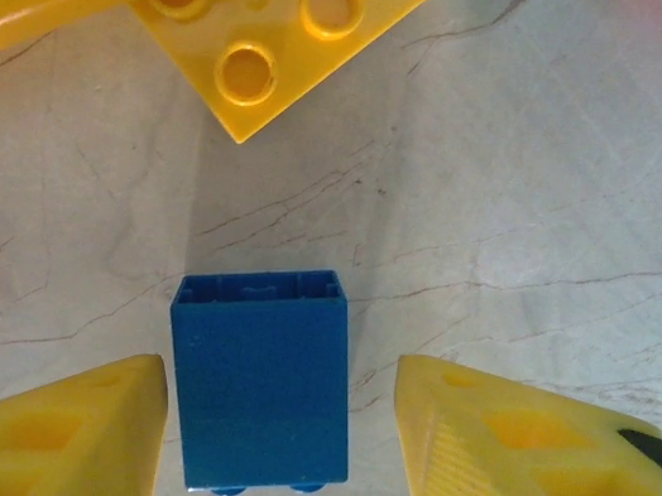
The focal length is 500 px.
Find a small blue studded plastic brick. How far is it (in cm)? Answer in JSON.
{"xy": [259, 357], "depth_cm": 8.9}
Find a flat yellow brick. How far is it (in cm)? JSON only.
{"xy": [310, 17], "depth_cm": 7.0}
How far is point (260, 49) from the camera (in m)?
0.072
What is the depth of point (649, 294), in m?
0.105
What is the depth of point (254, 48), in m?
0.072
